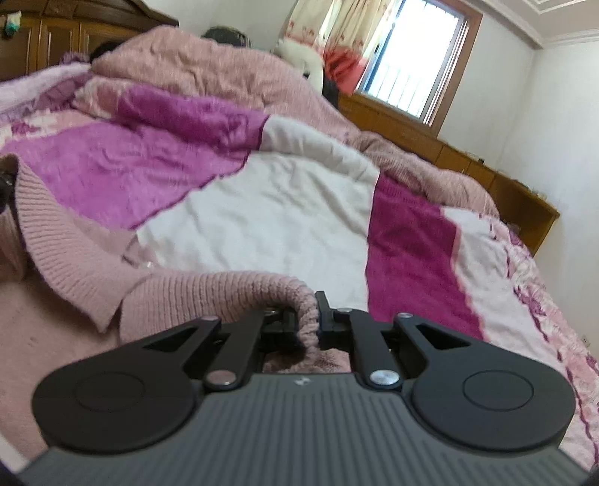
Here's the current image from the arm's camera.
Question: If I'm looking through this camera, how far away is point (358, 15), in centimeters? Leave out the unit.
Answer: 187.8

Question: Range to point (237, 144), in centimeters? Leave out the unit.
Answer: 59.3

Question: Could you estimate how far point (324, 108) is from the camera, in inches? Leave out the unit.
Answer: 43.1

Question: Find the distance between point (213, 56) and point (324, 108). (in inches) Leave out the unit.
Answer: 19.8

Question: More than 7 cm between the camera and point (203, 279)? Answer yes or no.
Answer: Yes.

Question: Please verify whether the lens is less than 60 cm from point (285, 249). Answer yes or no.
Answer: Yes.

